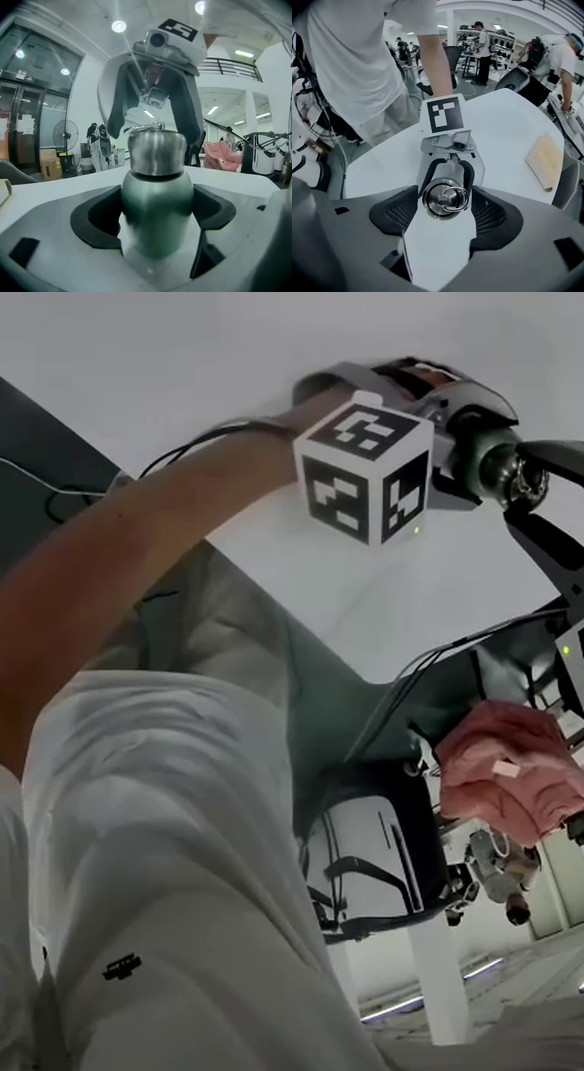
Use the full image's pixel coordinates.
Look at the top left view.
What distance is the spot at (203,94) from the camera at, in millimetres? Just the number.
2403
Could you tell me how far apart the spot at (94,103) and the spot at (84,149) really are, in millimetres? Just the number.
2070
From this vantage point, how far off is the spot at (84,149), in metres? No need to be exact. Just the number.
2.49
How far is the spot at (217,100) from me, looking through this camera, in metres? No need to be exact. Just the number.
2.54
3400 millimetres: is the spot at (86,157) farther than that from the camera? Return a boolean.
False
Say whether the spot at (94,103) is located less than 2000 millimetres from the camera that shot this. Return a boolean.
False
